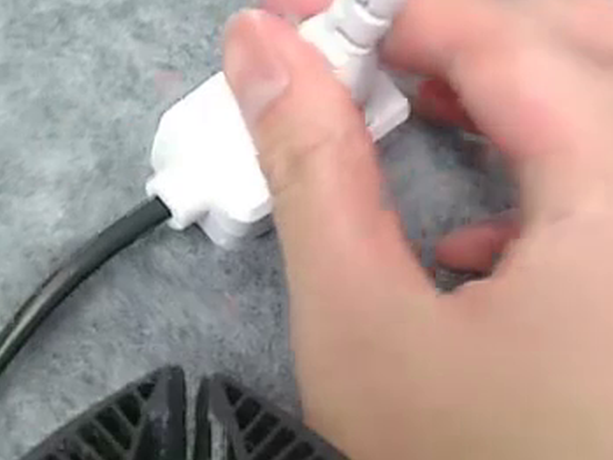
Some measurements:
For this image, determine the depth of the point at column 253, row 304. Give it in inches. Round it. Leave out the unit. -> 6
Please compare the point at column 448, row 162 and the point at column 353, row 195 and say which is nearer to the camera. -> point at column 353, row 195
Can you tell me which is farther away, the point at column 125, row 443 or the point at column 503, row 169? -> point at column 503, row 169
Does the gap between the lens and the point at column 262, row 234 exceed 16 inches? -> Nope
